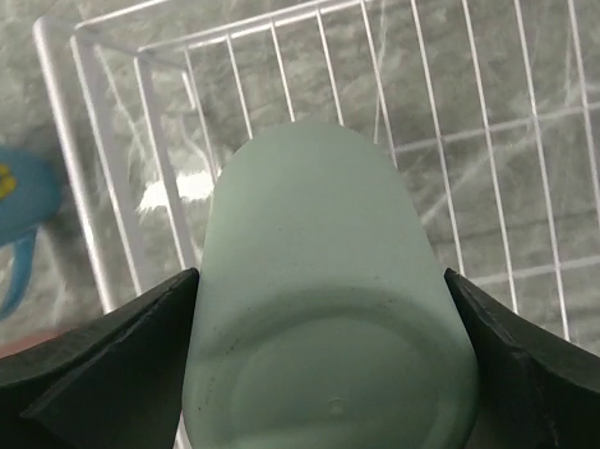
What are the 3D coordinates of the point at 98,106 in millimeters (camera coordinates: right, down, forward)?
(-96, -57, 247)

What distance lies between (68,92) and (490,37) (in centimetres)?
28.8

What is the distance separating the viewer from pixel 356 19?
0.316m

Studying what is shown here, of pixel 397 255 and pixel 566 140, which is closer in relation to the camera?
pixel 397 255

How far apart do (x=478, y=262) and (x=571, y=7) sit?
16.8 centimetres

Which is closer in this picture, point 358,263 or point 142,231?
point 358,263

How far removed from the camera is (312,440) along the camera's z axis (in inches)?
4.00

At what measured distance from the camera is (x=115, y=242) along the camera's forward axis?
1.230 ft

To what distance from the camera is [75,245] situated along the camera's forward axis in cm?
38.1

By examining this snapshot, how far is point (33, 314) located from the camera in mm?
398

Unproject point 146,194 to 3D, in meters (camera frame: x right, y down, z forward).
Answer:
(-0.108, -0.021, 0.364)

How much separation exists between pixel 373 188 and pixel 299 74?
212mm

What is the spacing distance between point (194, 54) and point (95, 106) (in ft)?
0.378

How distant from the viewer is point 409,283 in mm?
100

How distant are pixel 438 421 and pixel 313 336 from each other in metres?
0.032

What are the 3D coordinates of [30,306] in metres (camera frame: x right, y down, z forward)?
(-0.206, 0.063, 0.398)

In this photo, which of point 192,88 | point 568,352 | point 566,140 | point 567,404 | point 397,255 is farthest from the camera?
point 192,88

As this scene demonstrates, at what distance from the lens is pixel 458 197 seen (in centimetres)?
32.1

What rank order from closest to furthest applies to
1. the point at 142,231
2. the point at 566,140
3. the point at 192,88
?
the point at 566,140 < the point at 192,88 < the point at 142,231

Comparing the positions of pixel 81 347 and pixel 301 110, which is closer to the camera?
pixel 81 347

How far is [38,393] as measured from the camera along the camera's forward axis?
74mm

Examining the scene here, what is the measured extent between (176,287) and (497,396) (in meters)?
0.082

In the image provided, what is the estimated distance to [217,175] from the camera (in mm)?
352
